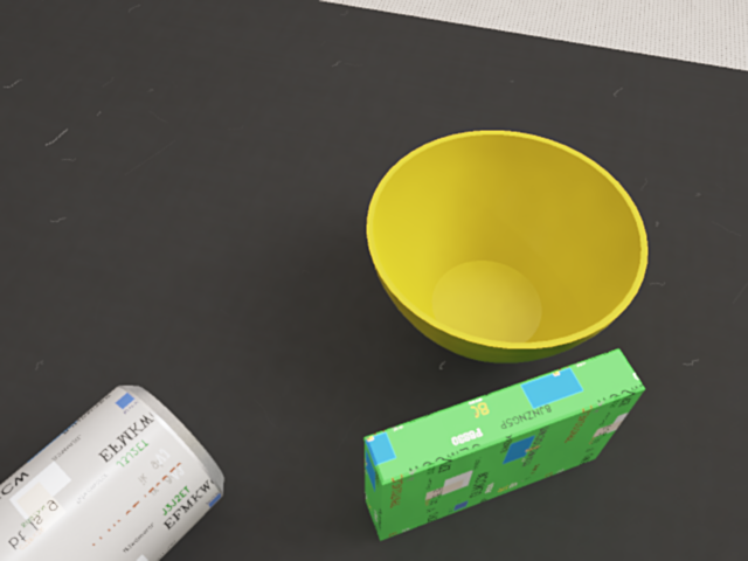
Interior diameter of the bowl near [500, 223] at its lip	4.0 inches
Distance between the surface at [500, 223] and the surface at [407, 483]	5.7 inches
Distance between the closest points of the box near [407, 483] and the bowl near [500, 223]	0.4 inches
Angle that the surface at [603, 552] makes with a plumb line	90°
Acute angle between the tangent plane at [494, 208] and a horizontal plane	59°
